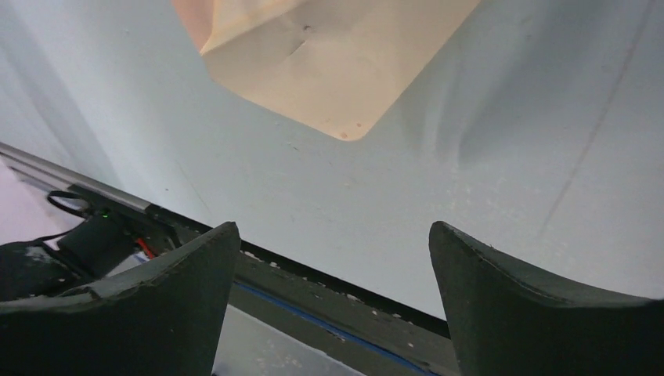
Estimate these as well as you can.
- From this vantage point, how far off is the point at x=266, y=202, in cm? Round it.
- 24 cm
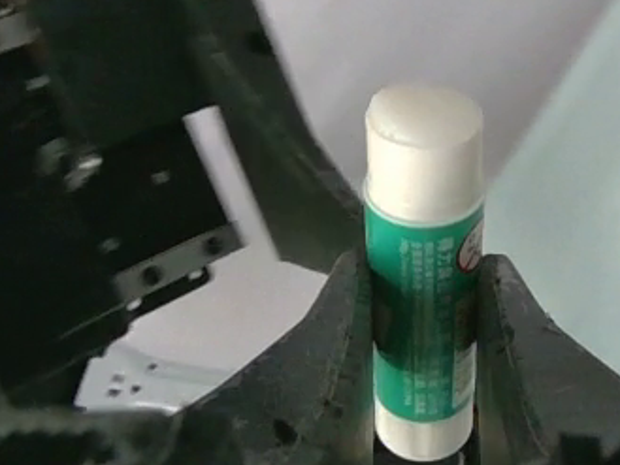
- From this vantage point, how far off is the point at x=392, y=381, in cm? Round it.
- 14 cm
